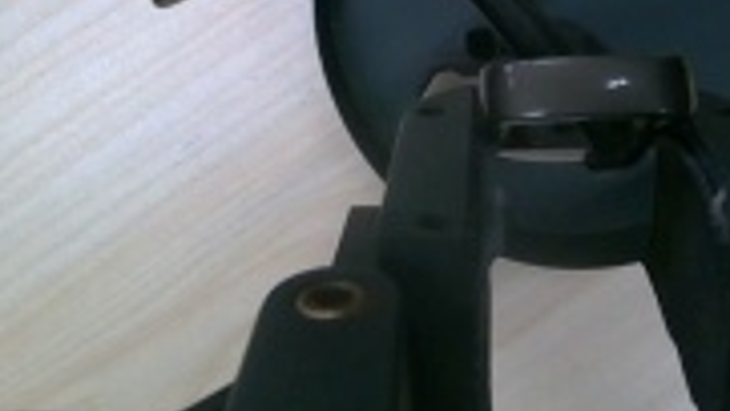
Question: Is pixel [627, 14] at a shallower depth than pixel [90, 332]? (Y/N)
Answer: Y

Question: What's the camera's distance to pixel [308, 110]? Round it.
Answer: 0.27 meters

Question: Depth of pixel [248, 2] from the viewer? Round it.
Answer: 0.26 meters

Question: distance camera pixel [110, 215]
Round it.
Answer: 0.29 meters

